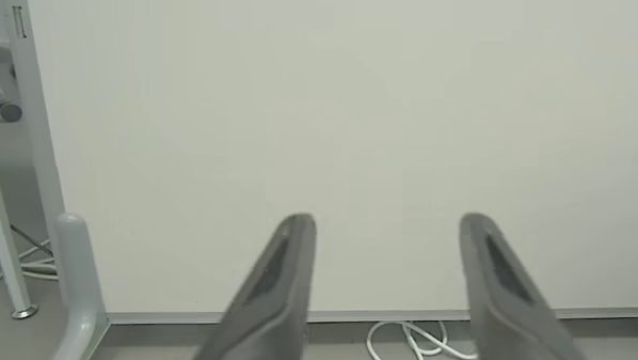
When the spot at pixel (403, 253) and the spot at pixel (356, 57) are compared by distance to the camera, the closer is the spot at pixel (356, 57).
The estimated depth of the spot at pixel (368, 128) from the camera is 0.698 meters.
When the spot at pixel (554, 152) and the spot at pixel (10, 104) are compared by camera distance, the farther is the spot at pixel (10, 104).
